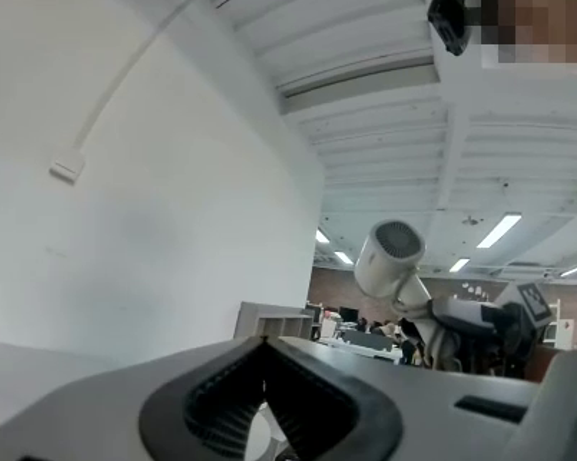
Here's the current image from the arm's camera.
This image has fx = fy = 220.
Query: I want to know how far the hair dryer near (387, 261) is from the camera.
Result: 248 mm
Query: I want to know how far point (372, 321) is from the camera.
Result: 4903 mm
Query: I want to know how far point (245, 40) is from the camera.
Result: 1151 mm
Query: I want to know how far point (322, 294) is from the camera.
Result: 5283 mm
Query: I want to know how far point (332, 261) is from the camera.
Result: 5023 mm
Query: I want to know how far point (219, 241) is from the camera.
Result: 1050 mm
